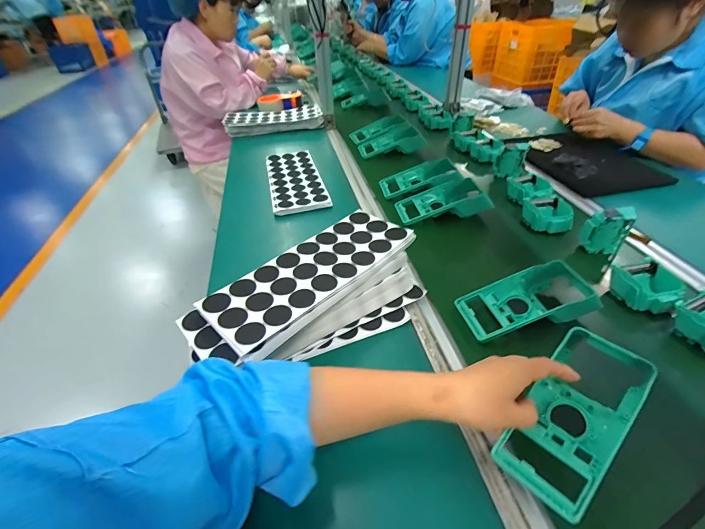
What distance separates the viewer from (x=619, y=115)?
904 millimetres

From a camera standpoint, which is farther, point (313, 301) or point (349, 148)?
point (349, 148)

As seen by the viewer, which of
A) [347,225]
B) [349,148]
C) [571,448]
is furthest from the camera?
[349,148]

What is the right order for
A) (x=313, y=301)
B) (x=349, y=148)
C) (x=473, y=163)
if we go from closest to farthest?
(x=313, y=301), (x=473, y=163), (x=349, y=148)

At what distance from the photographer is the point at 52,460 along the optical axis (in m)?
0.189

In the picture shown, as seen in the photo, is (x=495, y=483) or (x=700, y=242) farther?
(x=700, y=242)

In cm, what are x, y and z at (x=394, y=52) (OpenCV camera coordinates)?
(24.1, -120.0, 197.6)

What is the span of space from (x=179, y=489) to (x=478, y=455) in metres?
0.284

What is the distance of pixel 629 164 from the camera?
855 millimetres

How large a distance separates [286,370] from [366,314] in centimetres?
20.3

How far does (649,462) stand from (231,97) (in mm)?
1517

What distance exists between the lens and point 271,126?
1.154 m

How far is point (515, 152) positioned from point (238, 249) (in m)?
0.667

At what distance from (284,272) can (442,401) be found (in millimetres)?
264

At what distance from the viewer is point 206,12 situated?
1241 mm

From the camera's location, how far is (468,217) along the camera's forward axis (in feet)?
2.360

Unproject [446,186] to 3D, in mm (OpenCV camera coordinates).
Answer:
(203, -169, 754)

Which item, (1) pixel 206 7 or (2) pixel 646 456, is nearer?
(2) pixel 646 456

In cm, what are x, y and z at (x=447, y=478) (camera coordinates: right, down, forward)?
(10.2, 23.1, 37.7)

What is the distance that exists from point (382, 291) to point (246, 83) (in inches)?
47.36

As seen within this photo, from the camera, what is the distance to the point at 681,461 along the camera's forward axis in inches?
13.67

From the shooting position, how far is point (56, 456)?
0.630ft

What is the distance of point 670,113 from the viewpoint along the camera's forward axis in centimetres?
85.6
